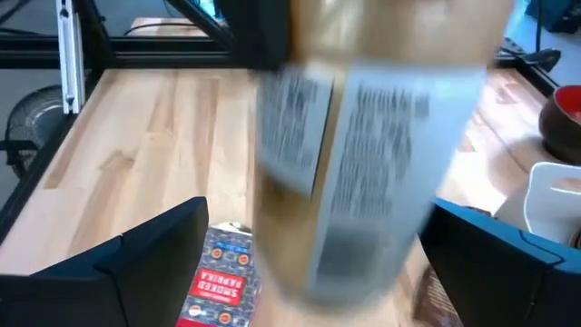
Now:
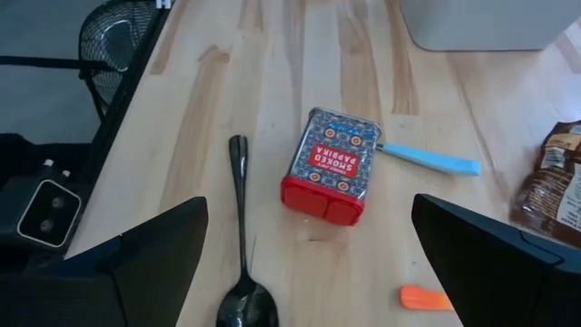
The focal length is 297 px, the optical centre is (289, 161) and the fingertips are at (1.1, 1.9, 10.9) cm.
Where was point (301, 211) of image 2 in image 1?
out of view
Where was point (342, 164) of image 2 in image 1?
[227, 290]
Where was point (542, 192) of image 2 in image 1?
[440, 287]
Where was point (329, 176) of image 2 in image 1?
[211, 307]
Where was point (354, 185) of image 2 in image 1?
[238, 315]
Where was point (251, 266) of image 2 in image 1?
out of view
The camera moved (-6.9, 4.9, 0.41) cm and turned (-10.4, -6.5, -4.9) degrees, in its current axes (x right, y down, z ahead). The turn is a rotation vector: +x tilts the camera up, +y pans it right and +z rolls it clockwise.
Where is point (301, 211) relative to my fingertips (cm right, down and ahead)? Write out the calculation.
In image 1: out of view, so can't triangulate
Depth by eye ≈ 25.3 cm
Right of the camera = (x - centre x) * depth / focal length = (301 - 289) * 25.3 / 297 = 1.0 cm
Down from the camera = (y - centre y) * depth / focal length = (211 - 161) * 25.3 / 297 = 4.3 cm
From the fingertips = (right, down, depth) - fingertips = (1.0, 4.3, 25.3) - (1.1, 1.9, 10.9) = (-0.1, 2.4, 14.4) cm
Would closing now pinch that exact spot? no
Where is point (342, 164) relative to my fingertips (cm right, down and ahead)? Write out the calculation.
In image 1: (227, 290)
Lens distortion: small
With the camera's turn undone = (227, 290) rotated by (10.4, 6.5, 4.9) degrees = (256, 224)
Shift in x = 256 - 342 = -86 px
Pixels from centre = 256 - 289 = -33 px
Depth = (focal length * move right - pixels from centre * move ahead) / shift = (297 * (-6.9) - (-33) * 0.41) / (-86) = (-2049.3 - (-13.53)) / (-86) = -2035.77 / (-86) = 23.7 cm
Right of the camera = (x - centre x) * depth / focal length = (342 - 289) * 23.7 / 297 = 4.2 cm
Down from the camera = (y - centre y) * depth / focal length = (164 - 161) * 23.7 / 297 = 0.2 cm
From the fingertips = (right, down, depth) - fingertips = (4.2, 0.2, 23.7) - (1.1, 1.9, 10.9) = (3.1, -1.7, 12.8) cm
Would closing now pinch that exact spot? no
